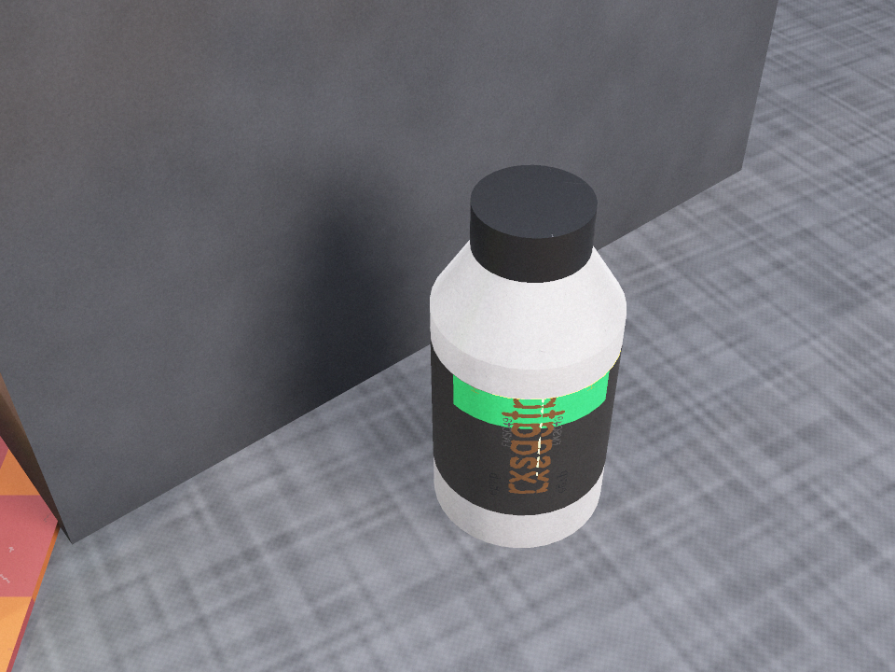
What is the distance between the camera and the bottle at (525, 361)?
[A] 25 cm
[B] 80 cm
[C] 14 cm
[D] 44 cm
A
Depth reading at the point at (114, 296)?
[A] 26 cm
[B] 7 cm
[C] 50 cm
[D] 14 cm
A
How far is the point at (776, 48) from me, looking through this camera?
[A] 89 cm
[B] 52 cm
B
